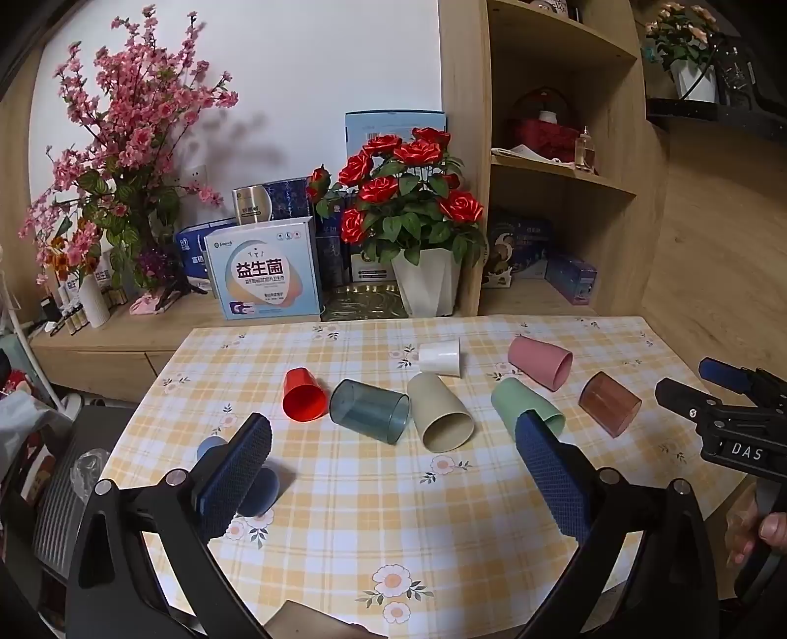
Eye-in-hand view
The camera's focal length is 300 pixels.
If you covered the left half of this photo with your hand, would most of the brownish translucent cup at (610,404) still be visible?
yes
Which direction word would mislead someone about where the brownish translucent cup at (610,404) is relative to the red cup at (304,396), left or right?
left
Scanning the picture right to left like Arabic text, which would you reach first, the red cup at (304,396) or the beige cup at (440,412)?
the beige cup
